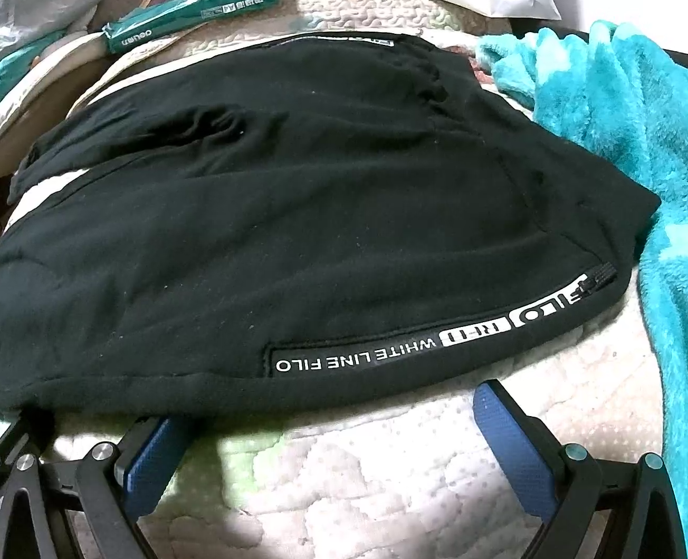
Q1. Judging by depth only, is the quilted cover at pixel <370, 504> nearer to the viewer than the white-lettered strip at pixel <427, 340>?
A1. yep

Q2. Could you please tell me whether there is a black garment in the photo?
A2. Yes, there is a black garment in the photo.

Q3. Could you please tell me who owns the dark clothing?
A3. Sorry, the photo can't show that.

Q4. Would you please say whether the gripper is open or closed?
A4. It is open.

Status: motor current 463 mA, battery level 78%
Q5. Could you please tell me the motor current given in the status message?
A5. The motor current is 463 mA.

